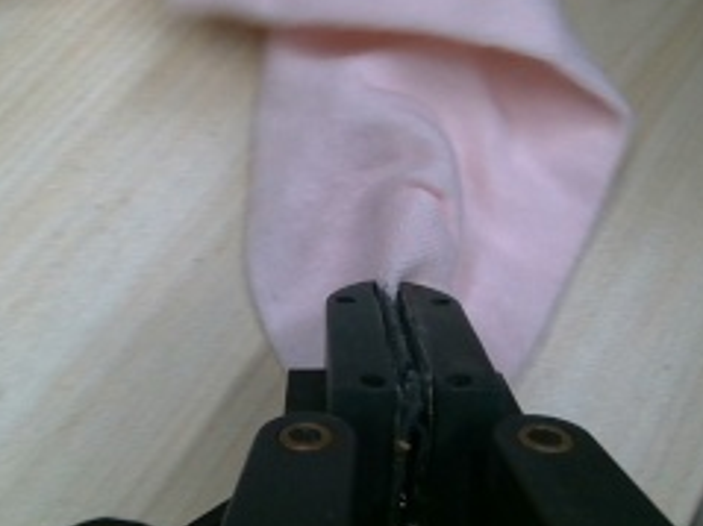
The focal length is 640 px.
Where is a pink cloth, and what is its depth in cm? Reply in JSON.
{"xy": [442, 124], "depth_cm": 11.7}
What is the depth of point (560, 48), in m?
0.114
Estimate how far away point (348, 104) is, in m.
0.113
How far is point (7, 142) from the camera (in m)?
0.124
